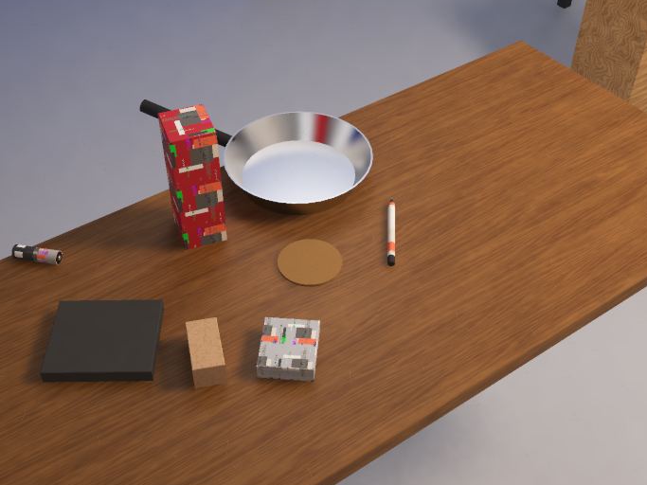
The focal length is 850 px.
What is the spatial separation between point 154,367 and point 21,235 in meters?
1.572

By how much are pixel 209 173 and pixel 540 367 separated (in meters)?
1.274

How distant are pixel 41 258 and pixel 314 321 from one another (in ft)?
1.380

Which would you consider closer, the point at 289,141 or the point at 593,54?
the point at 289,141

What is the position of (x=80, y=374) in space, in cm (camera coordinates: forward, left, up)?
(108.5, 31.0, -16.9)

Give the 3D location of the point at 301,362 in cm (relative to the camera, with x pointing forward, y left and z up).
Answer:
(108.9, 2.8, -15.3)

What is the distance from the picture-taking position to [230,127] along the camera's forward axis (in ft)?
9.553

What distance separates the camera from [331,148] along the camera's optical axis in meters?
1.450

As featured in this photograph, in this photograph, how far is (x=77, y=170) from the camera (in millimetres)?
2741

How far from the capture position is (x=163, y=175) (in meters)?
2.721

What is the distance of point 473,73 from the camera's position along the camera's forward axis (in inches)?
64.07

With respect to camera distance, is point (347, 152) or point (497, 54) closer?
point (347, 152)

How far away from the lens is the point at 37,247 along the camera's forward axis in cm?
124.8

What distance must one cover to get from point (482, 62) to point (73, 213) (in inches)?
56.76

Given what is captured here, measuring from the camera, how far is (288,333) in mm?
1123

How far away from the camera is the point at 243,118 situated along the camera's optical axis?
9.672 feet
